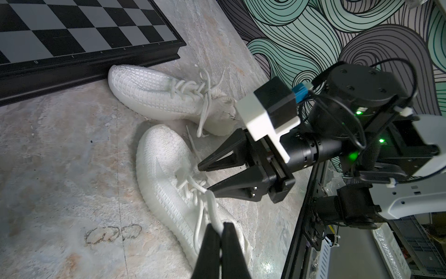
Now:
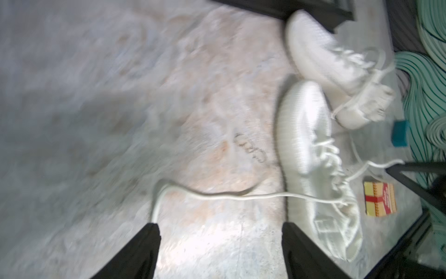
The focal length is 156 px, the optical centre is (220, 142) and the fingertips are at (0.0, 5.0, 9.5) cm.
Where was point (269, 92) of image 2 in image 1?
[118, 158]
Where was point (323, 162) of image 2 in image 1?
[192, 200]
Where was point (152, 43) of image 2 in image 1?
out of view
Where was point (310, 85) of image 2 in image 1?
[155, 132]
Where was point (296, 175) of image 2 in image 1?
[175, 225]
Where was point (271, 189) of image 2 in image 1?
[161, 252]
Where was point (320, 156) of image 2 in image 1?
[187, 197]
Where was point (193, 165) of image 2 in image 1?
out of view
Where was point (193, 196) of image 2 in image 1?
out of view
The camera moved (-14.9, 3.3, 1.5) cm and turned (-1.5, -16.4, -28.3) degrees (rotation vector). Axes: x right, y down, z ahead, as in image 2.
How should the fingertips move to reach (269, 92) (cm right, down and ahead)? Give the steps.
In image 1: (118, 158)
Lens distortion: small
Corrected for the turn = (118, 158) rotated by (1.5, 16.4, 28.3) degrees = (176, 118)
Parallax in x = 176 - 269 = -93 px
Pixels from centre = 176 - 220 = -44 px
Depth = (focal length × move right - pixels from centre × move ahead) / parallax = (156 × (-14.9) - (-44) × 1.5) / (-93) = (-2324.4 - (-66)) / (-93) = -2258.4 / (-93) = 24.3 cm
Right of the camera ≈ 7.7 cm
Down from the camera ≈ -7.3 cm
From the fingertips = (right, down, depth) - fingertips = (7.7, -7.3, 24.3) - (0.0, 5.0, 9.5) = (7.7, -12.3, 14.8) cm
If I closed now, would that point be between the fingertips? no
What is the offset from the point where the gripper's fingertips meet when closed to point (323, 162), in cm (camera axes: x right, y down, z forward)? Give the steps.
In image 1: (192, 200)
Lens distortion: small
Corrected for the turn = (192, 200) rotated by (1.5, 16.4, 28.3) degrees = (213, 185)
Parallax in x = 213 - 323 = -110 px
Pixels from centre = 213 - 220 = -7 px
Depth = (focal length × move right - pixels from centre × move ahead) / parallax = (156 × (-14.9) - (-7) × 1.5) / (-110) = (-2324.4 - (-10.5)) / (-110) = -2313.9 / (-110) = 21.0 cm
Right of the camera ≈ 13.9 cm
Down from the camera ≈ 2.5 cm
From the fingertips = (right, down, depth) - fingertips = (13.9, 2.5, 21.0) - (0.0, 5.0, 9.5) = (13.9, -2.5, 11.5) cm
If I closed now, would that point be between the fingertips? no
